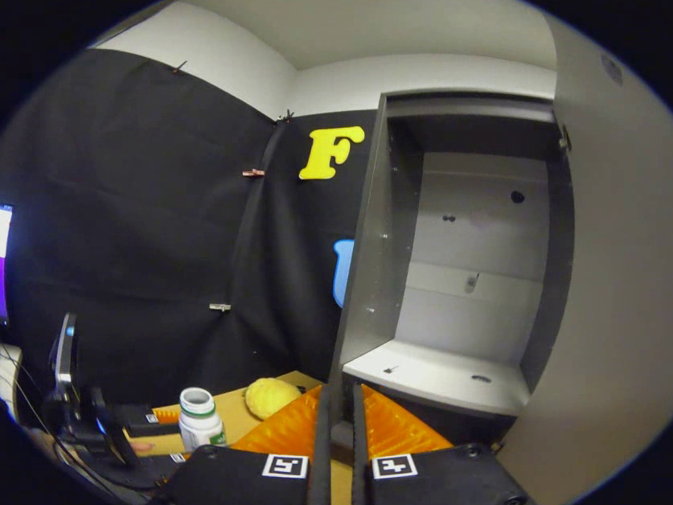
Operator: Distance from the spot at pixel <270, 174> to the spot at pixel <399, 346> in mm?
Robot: 1044
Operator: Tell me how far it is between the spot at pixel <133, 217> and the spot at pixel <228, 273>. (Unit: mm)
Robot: 518
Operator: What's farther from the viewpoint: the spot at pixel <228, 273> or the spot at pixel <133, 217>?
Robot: spot at pixel <228, 273>
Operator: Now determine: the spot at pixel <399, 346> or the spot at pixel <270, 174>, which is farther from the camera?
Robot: spot at pixel <270, 174>
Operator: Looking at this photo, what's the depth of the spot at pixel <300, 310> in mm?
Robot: 978
